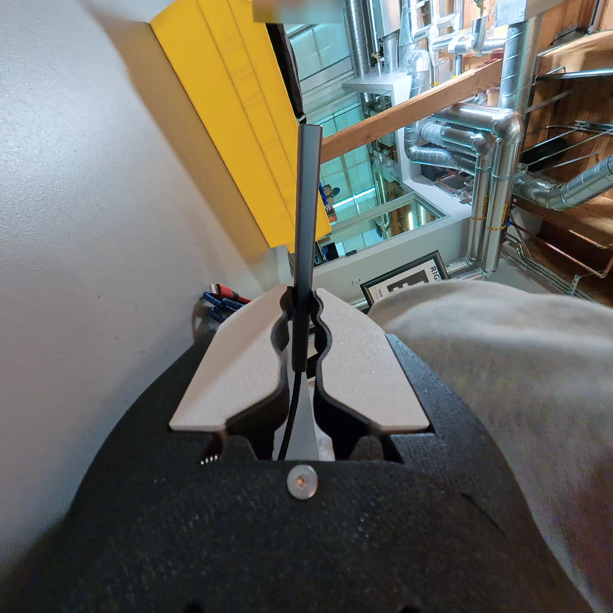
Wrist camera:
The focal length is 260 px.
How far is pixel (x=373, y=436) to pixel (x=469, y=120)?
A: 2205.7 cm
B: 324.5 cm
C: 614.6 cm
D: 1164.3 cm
B
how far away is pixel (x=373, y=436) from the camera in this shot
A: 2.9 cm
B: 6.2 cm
B
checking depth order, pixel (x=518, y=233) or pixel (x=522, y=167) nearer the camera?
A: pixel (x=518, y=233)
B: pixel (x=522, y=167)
B
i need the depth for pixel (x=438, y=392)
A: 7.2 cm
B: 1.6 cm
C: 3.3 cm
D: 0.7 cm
A
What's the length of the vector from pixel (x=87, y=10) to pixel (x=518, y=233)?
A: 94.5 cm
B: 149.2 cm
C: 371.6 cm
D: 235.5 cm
C
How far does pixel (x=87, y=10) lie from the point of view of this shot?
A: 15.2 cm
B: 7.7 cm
A
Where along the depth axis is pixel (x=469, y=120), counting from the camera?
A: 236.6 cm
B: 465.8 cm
A
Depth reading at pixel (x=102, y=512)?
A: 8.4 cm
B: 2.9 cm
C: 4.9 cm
C
